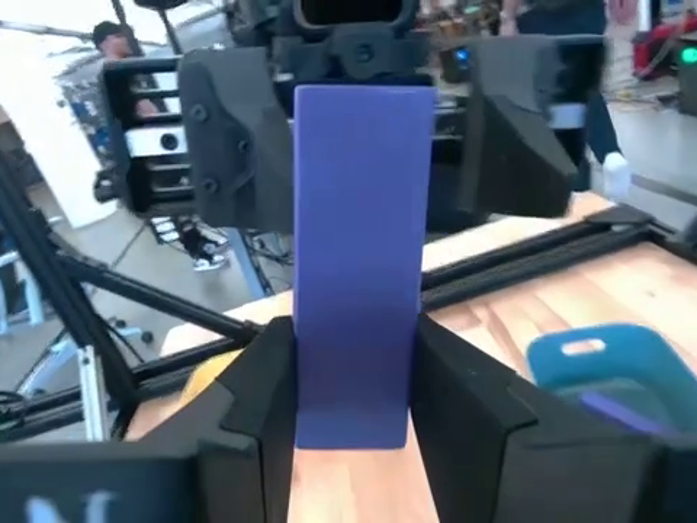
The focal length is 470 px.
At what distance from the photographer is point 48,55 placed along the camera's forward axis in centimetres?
434.7

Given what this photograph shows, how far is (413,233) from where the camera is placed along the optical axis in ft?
0.29

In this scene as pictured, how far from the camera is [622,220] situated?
0.65 meters

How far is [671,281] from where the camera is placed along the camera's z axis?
0.54m

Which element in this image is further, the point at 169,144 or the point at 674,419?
the point at 674,419

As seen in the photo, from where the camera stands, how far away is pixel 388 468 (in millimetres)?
427

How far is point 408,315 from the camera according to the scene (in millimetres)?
95

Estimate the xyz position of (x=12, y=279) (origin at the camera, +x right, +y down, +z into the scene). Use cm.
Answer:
(-161.7, 8.8, 211.6)

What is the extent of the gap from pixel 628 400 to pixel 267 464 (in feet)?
1.46

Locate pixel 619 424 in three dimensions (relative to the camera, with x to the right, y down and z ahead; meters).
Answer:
(0.208, 0.126, 0.378)

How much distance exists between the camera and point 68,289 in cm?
55.1

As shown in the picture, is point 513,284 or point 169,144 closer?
point 169,144

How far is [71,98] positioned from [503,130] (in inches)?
217.01

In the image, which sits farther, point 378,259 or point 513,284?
point 513,284

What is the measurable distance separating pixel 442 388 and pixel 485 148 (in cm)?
9.4

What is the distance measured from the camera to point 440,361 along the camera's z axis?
83mm

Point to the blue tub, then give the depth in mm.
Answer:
[616,369], 432 mm

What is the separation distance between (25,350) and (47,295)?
303.0cm
